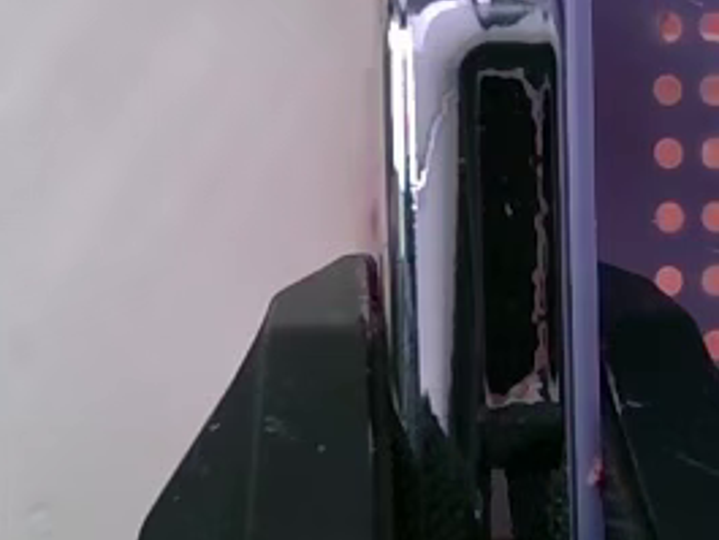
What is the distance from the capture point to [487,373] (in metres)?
0.07

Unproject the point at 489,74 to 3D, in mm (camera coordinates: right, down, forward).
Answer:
(8, -12, 67)

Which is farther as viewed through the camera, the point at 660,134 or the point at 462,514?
the point at 660,134

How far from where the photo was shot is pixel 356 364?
2.85 inches

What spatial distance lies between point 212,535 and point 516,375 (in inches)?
0.83

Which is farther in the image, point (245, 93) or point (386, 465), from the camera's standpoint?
point (245, 93)

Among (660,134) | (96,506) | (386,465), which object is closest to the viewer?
(386,465)

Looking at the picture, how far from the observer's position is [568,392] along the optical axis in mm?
68

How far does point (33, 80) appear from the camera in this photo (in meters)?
0.23

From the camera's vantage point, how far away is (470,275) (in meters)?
0.07

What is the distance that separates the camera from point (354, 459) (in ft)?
0.21

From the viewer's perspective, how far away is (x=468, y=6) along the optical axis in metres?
0.07

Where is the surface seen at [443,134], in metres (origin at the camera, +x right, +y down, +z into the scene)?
(0.005, -0.009, 0.067)

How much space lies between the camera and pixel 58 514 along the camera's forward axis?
0.733 feet

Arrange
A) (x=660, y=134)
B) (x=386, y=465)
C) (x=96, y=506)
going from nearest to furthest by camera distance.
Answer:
1. (x=386, y=465)
2. (x=660, y=134)
3. (x=96, y=506)

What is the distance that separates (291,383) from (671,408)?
2.4cm

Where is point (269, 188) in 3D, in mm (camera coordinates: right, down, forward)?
(-20, -18, 234)

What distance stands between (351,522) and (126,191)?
181 mm

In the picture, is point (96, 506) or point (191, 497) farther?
point (96, 506)

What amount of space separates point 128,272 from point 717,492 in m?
0.18

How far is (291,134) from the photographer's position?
235mm

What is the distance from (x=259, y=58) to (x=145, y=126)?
29 millimetres
